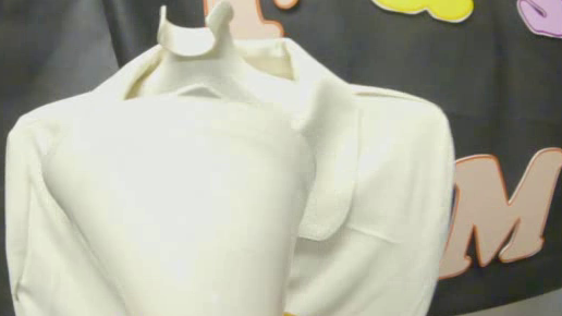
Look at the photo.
(1) Tell me the distance between the spot at pixel (369, 77) and the spot at pixel (393, 166).
(A) 10.9 inches
(B) 16.2 inches
(C) 7.4 inches
Solution: B
(2) What's the camera's distance to the spot at pixel (393, 166)?
(A) 21.8 inches
(B) 46.3 inches
(C) 10.3 inches
Solution: C
(3) The spot at pixel (356, 232) and the spot at pixel (313, 240): distance?
(A) 0.6 inches
(B) 1.4 inches
(C) 0.9 inches
Solution: B
(4) Does the camera see the spot at pixel (444, 274) from a shorter distance than the spot at pixel (356, 232)?
(A) No
(B) Yes
Solution: A
(5) Which object, the spot at pixel (303, 26) or the cream collared shirt at (387, 211), has more distance to the camera?
(A) the cream collared shirt at (387, 211)
(B) the spot at pixel (303, 26)
Solution: B
(6) I'd like the distance from the camera to the spot at pixel (313, 240).
(A) 5.0 inches
(B) 9.6 inches
Solution: B
